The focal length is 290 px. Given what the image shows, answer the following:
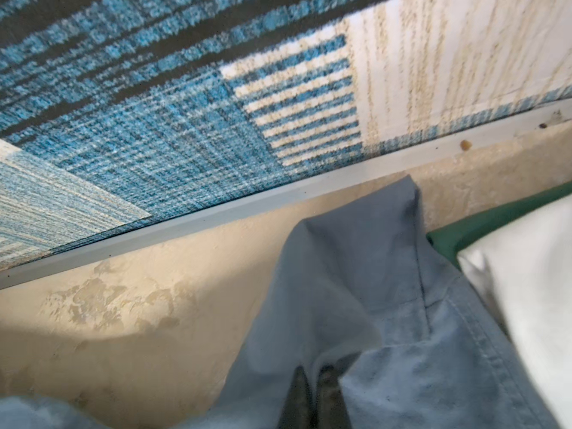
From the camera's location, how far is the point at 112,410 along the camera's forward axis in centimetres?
24.3

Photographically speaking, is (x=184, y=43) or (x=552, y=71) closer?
(x=184, y=43)

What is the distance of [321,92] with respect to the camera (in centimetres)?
18.6

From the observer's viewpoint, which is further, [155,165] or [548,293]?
[155,165]

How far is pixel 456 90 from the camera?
0.637ft

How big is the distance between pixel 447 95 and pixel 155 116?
196mm

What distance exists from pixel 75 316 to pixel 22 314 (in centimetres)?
6.9

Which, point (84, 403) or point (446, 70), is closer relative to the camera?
point (446, 70)

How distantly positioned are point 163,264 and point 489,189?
0.876 ft

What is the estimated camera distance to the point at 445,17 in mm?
148

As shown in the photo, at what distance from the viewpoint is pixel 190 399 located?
223mm

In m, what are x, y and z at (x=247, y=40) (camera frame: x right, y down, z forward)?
(-0.018, -0.081, 0.151)

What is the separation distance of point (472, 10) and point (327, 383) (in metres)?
0.179

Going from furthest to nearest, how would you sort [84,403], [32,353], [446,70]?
[32,353]
[84,403]
[446,70]

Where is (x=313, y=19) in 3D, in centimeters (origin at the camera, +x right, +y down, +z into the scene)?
(1.4, -8.9, 14.4)

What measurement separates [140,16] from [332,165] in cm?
16.7

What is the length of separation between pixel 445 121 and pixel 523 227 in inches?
4.45

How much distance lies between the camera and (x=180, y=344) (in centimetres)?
23.9

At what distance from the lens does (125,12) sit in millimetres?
135

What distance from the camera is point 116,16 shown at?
0.446ft

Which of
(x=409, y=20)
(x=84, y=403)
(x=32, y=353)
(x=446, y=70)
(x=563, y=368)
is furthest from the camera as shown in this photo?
(x=32, y=353)

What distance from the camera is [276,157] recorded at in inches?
9.52

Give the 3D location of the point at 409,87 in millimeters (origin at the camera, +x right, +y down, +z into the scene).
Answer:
(82, -79, 188)
